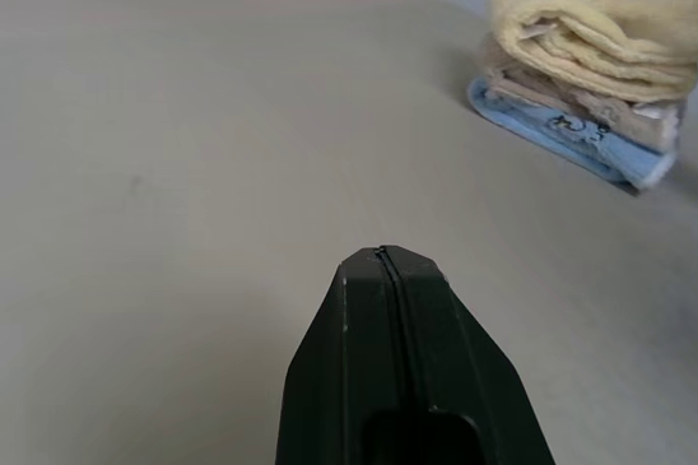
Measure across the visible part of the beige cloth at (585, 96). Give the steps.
Real size ≈ 14.9 cm
Edges: (479, 60), (677, 128)
Size in the image = sqrt((677 - 479)^2 + (128 - 60)^2) = 209 px
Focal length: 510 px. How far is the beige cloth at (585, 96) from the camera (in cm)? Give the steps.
Distance = focal length * real size / size in the image = 510 * 14.9 / 209 = 36.4 cm
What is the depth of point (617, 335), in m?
0.24
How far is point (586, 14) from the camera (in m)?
0.35
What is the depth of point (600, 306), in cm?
26.1
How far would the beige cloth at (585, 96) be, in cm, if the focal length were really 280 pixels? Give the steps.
Distance = focal length * real size / size in the image = 280 * 14.9 / 209 = 20.0 cm
